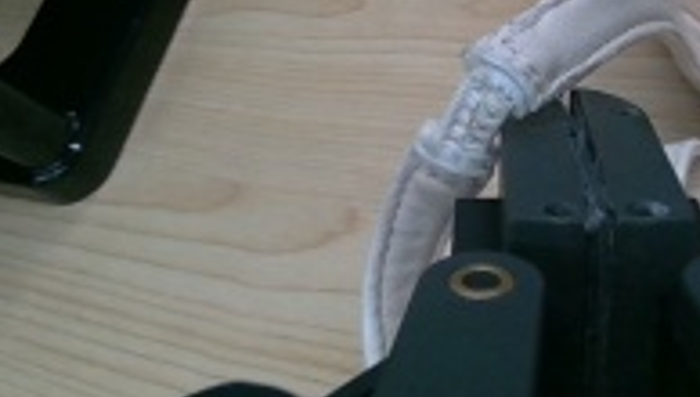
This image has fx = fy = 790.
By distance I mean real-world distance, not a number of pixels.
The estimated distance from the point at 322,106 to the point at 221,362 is 6.5 centimetres.
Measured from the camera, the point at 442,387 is 6.2 centimetres away.
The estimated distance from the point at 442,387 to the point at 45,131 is 17.0 centimetres.
